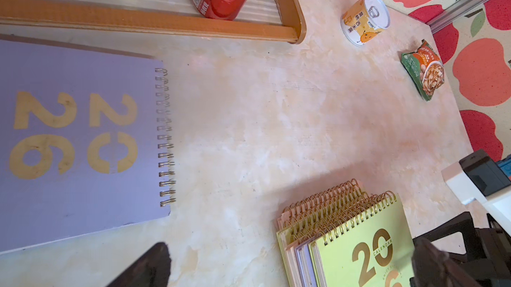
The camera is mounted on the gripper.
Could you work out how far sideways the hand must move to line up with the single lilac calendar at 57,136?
It's 18.5 cm to the left.
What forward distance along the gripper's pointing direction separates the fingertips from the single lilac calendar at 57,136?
Around 10.2 cm to go.
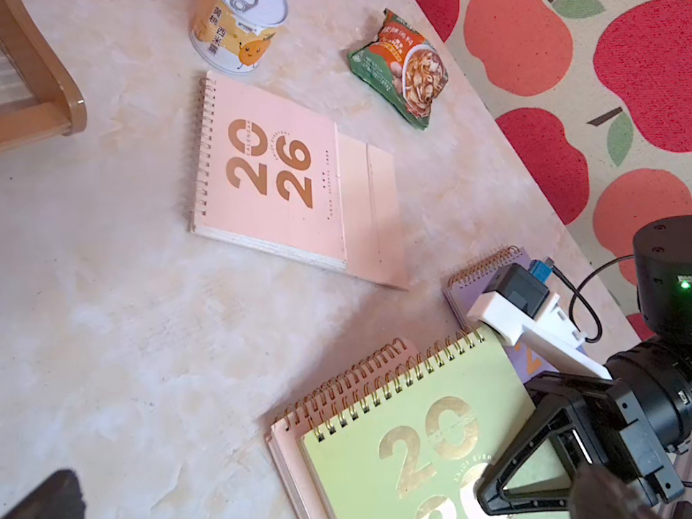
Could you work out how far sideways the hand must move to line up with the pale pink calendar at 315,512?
It's 0.2 cm to the left.
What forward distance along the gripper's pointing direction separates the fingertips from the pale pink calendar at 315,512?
Around 12.6 cm to go.
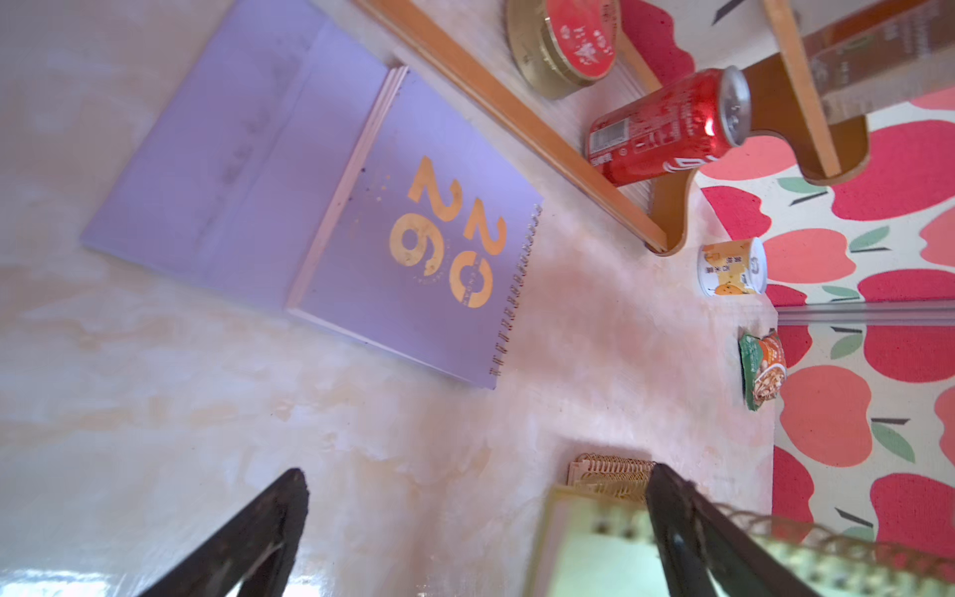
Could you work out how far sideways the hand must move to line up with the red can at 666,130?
It's 15.1 cm to the right.
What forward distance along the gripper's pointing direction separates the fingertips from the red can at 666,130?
Around 22.1 cm to go.
